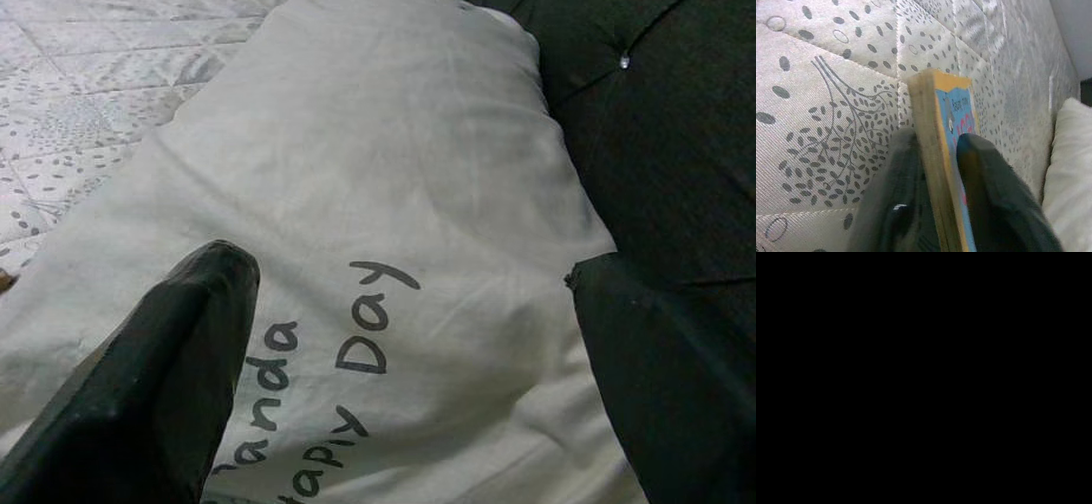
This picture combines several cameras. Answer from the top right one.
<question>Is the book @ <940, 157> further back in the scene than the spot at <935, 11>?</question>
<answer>No.</answer>
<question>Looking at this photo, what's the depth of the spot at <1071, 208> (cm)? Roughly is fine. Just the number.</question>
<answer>33</answer>
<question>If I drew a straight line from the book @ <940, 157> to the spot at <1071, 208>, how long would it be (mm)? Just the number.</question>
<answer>347</answer>
